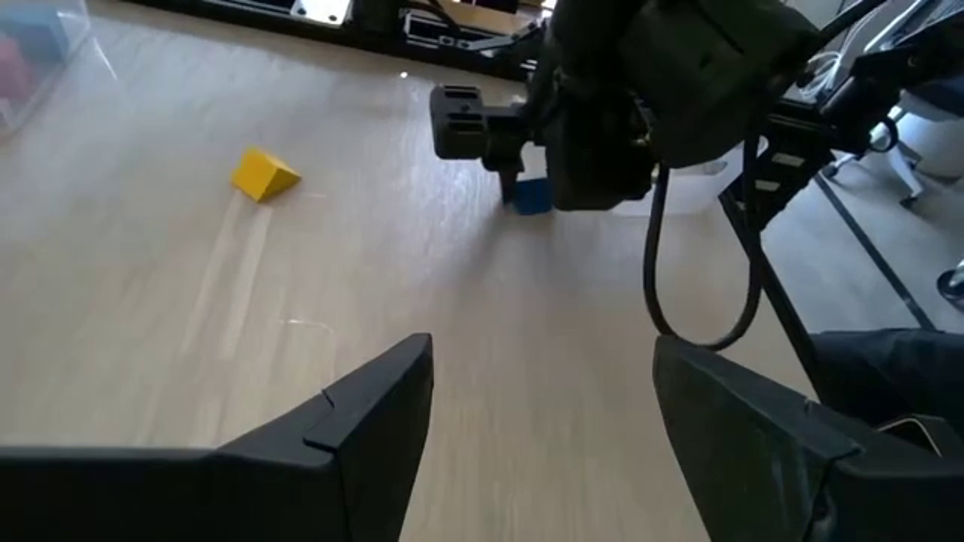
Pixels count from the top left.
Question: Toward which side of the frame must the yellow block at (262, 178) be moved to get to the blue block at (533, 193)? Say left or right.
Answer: Right.

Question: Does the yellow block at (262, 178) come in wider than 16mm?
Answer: Yes.

